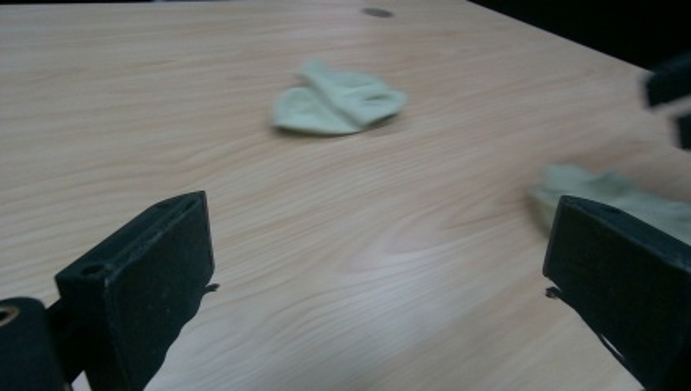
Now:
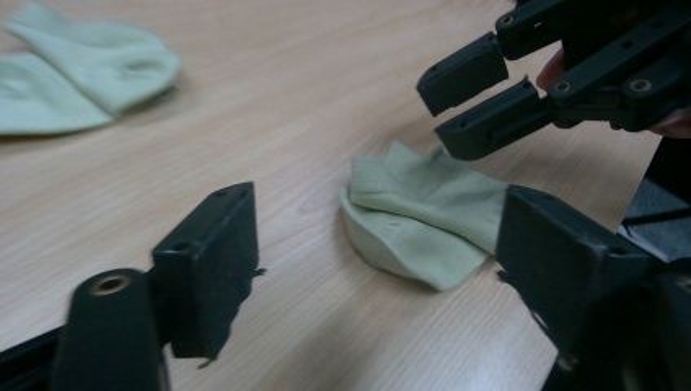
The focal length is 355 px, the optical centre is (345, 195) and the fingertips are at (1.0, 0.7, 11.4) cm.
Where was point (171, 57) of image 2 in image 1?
[401, 93]
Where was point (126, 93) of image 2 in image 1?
[370, 114]
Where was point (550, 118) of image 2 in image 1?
out of view
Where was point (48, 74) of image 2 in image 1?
[319, 100]
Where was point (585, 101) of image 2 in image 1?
out of view
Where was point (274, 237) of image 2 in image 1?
[482, 215]
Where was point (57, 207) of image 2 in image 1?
[336, 176]
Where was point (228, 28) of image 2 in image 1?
[421, 81]
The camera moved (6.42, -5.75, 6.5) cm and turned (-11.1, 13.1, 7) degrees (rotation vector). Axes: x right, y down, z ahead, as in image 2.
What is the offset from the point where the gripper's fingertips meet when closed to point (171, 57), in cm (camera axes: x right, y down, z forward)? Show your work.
Same point in image 1: (401, 93)
Lens distortion: small
Without the rotation = (401, 93) rotated by (11.1, -13.1, -7) degrees = (302, 12)
Disparity in x = 302 − 171 = 131 px
Pixels from centre = 302 − 345 = -43 px
Depth = (focal length × move right − pixels from centre × move ahead) ÷ disparity = (355 × 6.42 − (-43) × 6.5) ÷ 131 = (2279.1 − (-279.5)) ÷ 131 = 2558.6 ÷ 131 = 19.5 cm
Right of the camera = (x − centre x) × depth ÷ focal length = (171 − 345) × 19.5 ÷ 355 = -9.6 cm
Down from the camera = (y − centre y) × depth ÷ focal length = (57 − 195) × 19.5 ÷ 355 = -7.6 cm
From the fingertips = (right, down, depth) − fingertips = (-9.6, -7.6, 19.5) − (1.0, 0.7, 11.4) = (-10.6, -8.3, 8.1) cm
Would the fingertips close on that exact spot? no
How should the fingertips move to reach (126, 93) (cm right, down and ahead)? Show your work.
Same point in image 1: (370, 114)
Lens distortion: small
Without the rotation = (370, 114) rotated by (11.1, -13.1, -7) degrees = (272, 38)
Disparity in x = 272 − 126 = 146 px
Pixels from centre = 272 − 345 = -73 px
Depth = (focal length × move right − pixels from centre × move ahead) ÷ disparity = (355 × 6.42 − (-73) × 6.5) ÷ 146 = (2279.1 − (-474.5)) ÷ 146 = 2753.6 ÷ 146 = 18.9 cm
Right of the camera = (x − centre x) × depth ÷ focal length = (126 − 345) × 18.9 ÷ 355 = -11.7 cm
Down from the camera = (y − centre y) × depth ÷ focal length = (93 − 195) × 18.9 ÷ 355 = -5.4 cm
From the fingertips = (right, down, depth) − fingertips = (-11.7, -5.4, 18.9) − (1.0, 0.7, 11.4) = (-12.7, -6.1, 7.5) cm
Would the fingertips close on that exact spot? no
